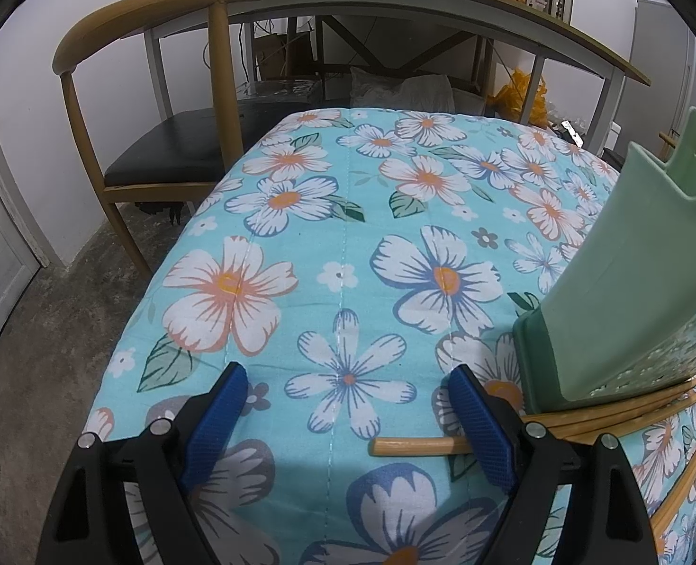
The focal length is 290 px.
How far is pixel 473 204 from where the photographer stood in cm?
18.5

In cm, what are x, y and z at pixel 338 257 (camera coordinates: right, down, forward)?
(-0.4, -1.2, 14.3)

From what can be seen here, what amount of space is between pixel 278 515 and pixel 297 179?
191 mm

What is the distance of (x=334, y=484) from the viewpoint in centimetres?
8.1

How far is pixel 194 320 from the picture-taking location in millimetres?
112

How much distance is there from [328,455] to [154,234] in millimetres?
1108

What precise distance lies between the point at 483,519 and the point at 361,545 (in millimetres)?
44

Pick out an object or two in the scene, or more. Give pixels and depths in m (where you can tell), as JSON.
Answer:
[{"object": "pale green utensil holder", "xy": [629, 285]}, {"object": "grey-framed desk", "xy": [486, 18]}, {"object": "flowered tablecloth", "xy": [344, 260], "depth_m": 0.143}, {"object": "wooden chair", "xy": [164, 133], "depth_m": 0.509}]

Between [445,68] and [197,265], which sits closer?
[197,265]

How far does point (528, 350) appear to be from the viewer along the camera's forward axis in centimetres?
11.3

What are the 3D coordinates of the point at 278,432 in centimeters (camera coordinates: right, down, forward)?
(-2.4, 5.2, 9.0)

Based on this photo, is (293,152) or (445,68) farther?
(445,68)

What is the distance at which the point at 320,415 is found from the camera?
0.315ft

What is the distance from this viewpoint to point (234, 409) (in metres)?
0.089

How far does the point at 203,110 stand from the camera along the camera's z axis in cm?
59.2

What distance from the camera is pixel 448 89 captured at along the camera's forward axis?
2.856 feet

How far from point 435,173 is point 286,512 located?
228 millimetres

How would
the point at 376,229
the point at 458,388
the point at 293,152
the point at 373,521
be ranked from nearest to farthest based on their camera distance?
1. the point at 373,521
2. the point at 458,388
3. the point at 376,229
4. the point at 293,152
